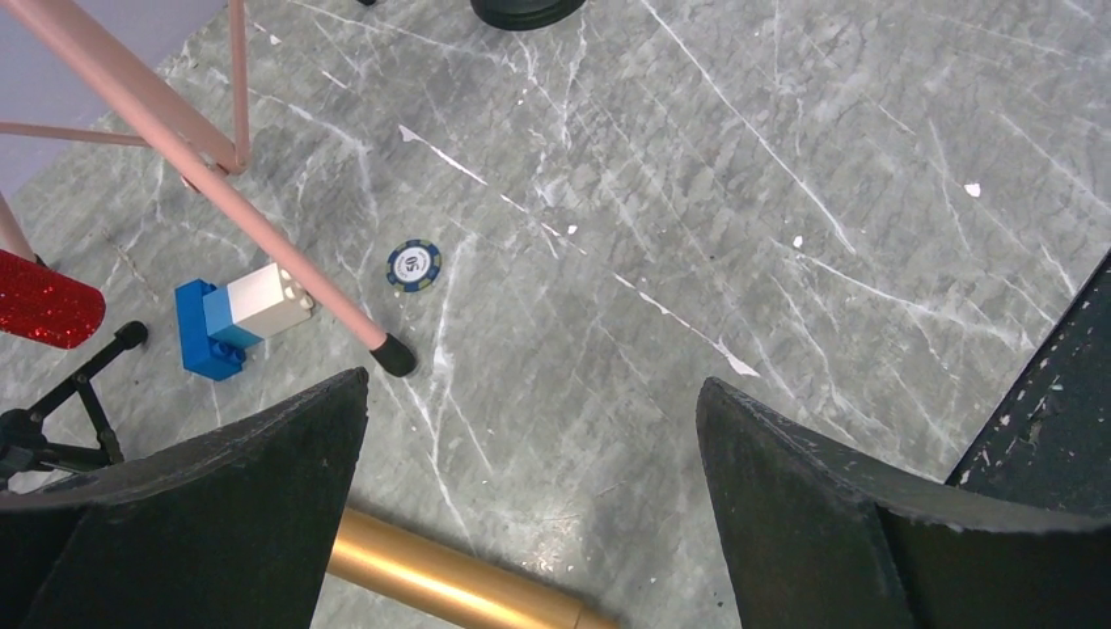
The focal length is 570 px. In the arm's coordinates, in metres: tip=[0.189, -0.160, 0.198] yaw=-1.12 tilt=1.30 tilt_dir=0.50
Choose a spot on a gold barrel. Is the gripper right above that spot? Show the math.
Gold barrel: pixel (387, 560)
Going straight down, the gripper lands at: (607, 478)
Error right in the picture ~ -0.114 m
Error up in the picture ~ -0.044 m
Picture right, in the arm's axes = (cos(yaw), sin(yaw)) = (cos(-1.12), sin(-1.12)) = (0.436, -0.900)
Picture up, in the arm's axes = (-sin(yaw), cos(yaw)) = (0.900, 0.436)
Move = error right * picture right + error up * picture up = -0.114 * (0.436, -0.900) + (-0.044) * (0.900, 0.436) = (-0.089, 0.083) m
New position = tip + move = (0.189, -0.160) + (-0.089, 0.083) = (0.100, -0.077) m
Distance to move = sqrt((-0.089)**2 + 0.083**2) = 0.122 m
Lined up (within 0.02 m)? 0.122 >= 0.02, so no
